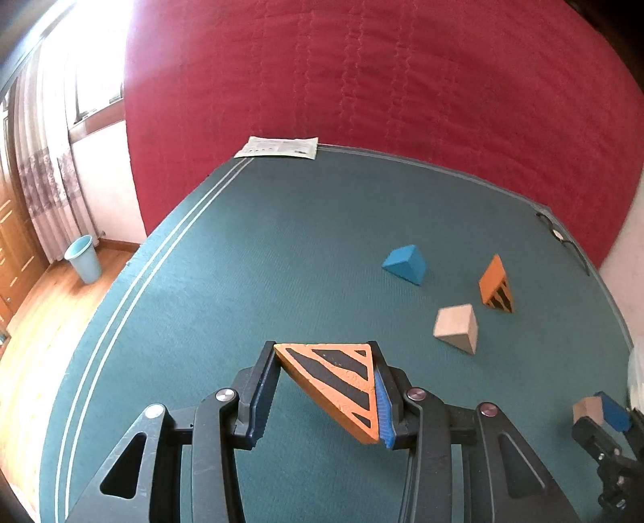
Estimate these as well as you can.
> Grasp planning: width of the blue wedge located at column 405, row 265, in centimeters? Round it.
4 cm.
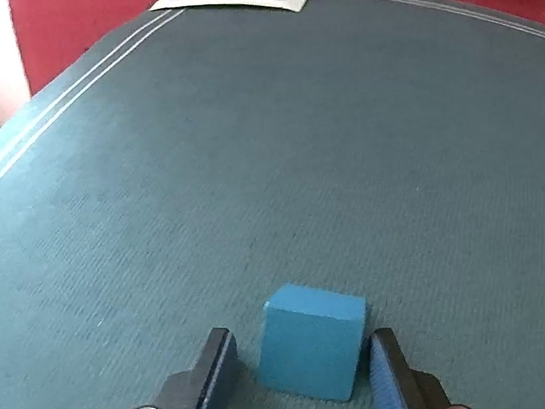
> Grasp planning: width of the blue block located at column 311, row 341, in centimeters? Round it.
3 cm.
